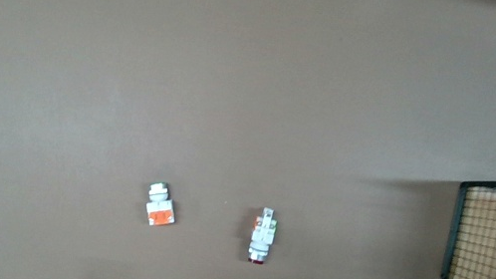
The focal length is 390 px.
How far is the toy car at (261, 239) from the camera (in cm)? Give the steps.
Physical size ≈ 8.2 cm
Edge pixels: (256, 263), (269, 208)
Size in pixels = √((269 − 256)² + (263 − 208)²) = 57 px
Distance from the camera = focal length × physical size / size in pixels = 390 × 8.2 / 57 = 56.1 cm
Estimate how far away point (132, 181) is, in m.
0.606
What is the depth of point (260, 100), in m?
0.604
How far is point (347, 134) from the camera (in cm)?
60.2
